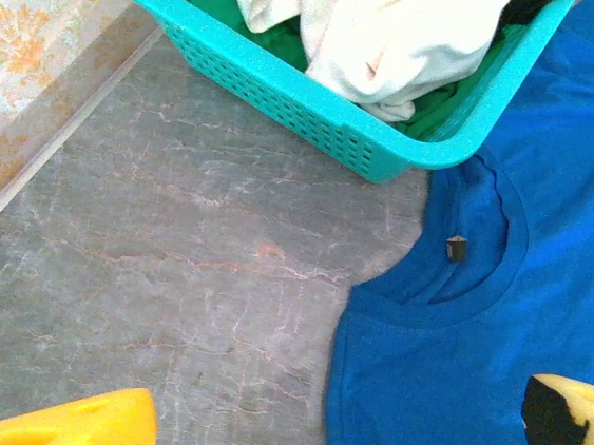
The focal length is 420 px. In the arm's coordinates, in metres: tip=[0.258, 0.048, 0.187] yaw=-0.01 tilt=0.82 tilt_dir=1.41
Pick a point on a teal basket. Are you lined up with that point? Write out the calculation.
Teal basket: pixel (329, 116)
Going straight down, the gripper lands at: (297, 397)
Offset right in the image ~ 0.008 m
Offset up in the image ~ 0.132 m
Image right, in the arm's axes = (cos(yaw), sin(yaw)) = (cos(-0.01), sin(-0.01)) = (1.000, -0.010)
Image up, in the arm's axes = (-sin(yaw), cos(yaw)) = (0.010, 1.000)
Move = offset right * image right + offset up * image up = 0.008 * (1.000, -0.010) + 0.132 * (0.010, 1.000) = (0.009, 0.132) m
Goal = tip + move = (0.258, 0.048) + (0.009, 0.132) = (0.267, 0.180) m
Distance to move = sqrt(0.009**2 + 0.132**2) = 0.132 m
Lined up (within 0.02 m)? 0.132 >= 0.02, so no
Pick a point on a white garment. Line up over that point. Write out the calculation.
White garment: pixel (266, 8)
Going straight down, the gripper lands at: (297, 397)
Offset right in the image ~ -0.028 m
Offset up in the image ~ 0.226 m
Image right, in the arm's axes = (cos(yaw), sin(yaw)) = (cos(-0.01), sin(-0.01)) = (1.000, -0.010)
Image up, in the arm's axes = (-sin(yaw), cos(yaw)) = (0.010, 1.000)
Move = offset right * image right + offset up * image up = -0.028 * (1.000, -0.010) + 0.226 * (0.010, 1.000) = (-0.026, 0.226) m
Goal = tip + move = (0.258, 0.048) + (-0.026, 0.226) = (0.232, 0.274) m
Distance to move = sqrt((-0.026)**2 + 0.226**2) = 0.227 m
Already lined up (within 0.02 m)? 0.227 >= 0.02, so no
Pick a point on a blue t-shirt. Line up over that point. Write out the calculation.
Blue t-shirt: pixel (561, 290)
Going straight down, the gripper lands at: (297, 397)
Offset right in the image ~ 0.185 m
Offset up in the image ~ 0.069 m
Image right, in the arm's axes = (cos(yaw), sin(yaw)) = (cos(-0.01), sin(-0.01)) = (1.000, -0.010)
Image up, in the arm's axes = (-sin(yaw), cos(yaw)) = (0.010, 1.000)
Move = offset right * image right + offset up * image up = 0.185 * (1.000, -0.010) + 0.069 * (0.010, 1.000) = (0.186, 0.067) m
Goal = tip + move = (0.258, 0.048) + (0.186, 0.067) = (0.444, 0.115) m
Distance to move = sqrt(0.186**2 + 0.067**2) = 0.198 m
Already lined up (within 0.02 m)? 0.198 >= 0.02, so no
